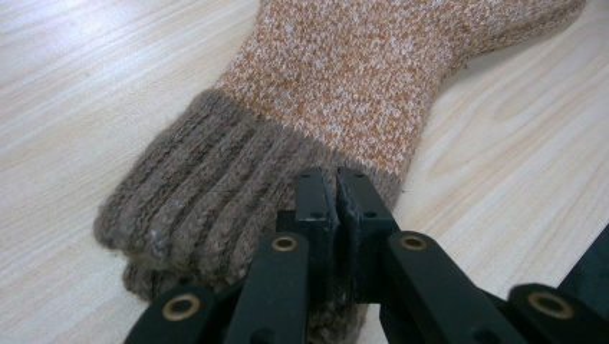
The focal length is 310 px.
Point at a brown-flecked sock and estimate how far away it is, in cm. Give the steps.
Position in the image: (318, 99)
Edge pixels: (248, 40), (398, 186)
Apparent size = √((398 − 248)² + (186 − 40)²) = 209 px
Physical size ≈ 9.0 cm
Distance from the camera = focal length × physical size ÷ apparent size = 310 × 9.0 ÷ 209 = 13.3 cm
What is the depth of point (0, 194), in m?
0.127
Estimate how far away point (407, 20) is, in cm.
16.3
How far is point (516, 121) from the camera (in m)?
0.159
